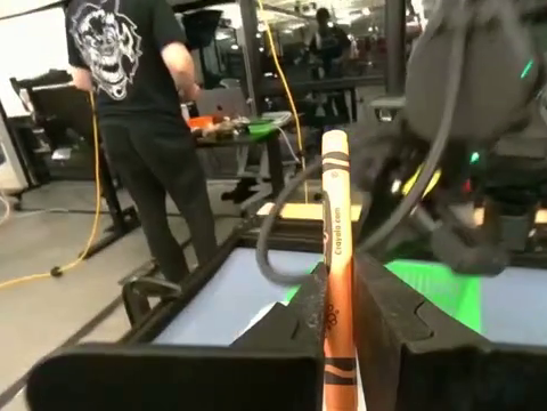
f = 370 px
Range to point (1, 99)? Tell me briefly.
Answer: Around 10.7 feet.
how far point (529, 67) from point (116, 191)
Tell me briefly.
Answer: Around 9.9 feet, point to point.
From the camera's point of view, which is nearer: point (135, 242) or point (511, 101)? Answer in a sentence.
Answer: That would be point (511, 101).
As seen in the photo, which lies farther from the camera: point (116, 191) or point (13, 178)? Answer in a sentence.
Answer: I think point (13, 178).
